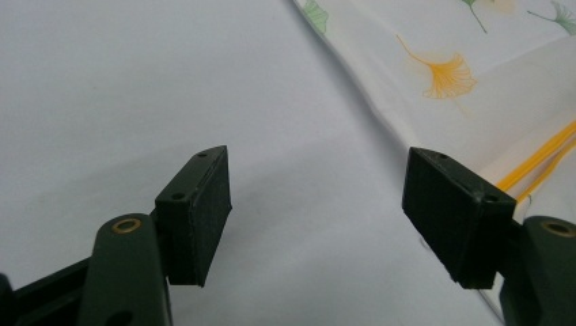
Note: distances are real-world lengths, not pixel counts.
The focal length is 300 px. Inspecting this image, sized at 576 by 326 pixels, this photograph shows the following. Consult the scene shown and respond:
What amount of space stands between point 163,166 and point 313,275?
0.280ft

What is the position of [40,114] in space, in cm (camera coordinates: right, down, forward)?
(-11.5, -2.2, 13.5)

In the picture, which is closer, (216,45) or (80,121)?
(80,121)

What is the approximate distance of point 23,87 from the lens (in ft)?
0.453

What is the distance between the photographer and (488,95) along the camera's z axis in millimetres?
198

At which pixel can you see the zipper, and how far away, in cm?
(537, 159), 18.7 cm

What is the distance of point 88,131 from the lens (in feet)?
0.447

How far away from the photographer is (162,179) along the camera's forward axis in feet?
0.443

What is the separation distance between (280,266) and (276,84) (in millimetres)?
97

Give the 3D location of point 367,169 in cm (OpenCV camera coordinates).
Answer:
(4.3, 0.3, 15.9)

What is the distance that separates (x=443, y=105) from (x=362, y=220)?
0.098 m

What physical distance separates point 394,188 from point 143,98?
13.8 centimetres

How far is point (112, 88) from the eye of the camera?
0.479 ft

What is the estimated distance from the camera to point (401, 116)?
0.176 metres

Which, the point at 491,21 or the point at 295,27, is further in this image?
the point at 491,21

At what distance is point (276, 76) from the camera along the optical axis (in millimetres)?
169

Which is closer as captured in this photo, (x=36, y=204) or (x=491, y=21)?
(x=36, y=204)

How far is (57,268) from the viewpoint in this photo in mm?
116
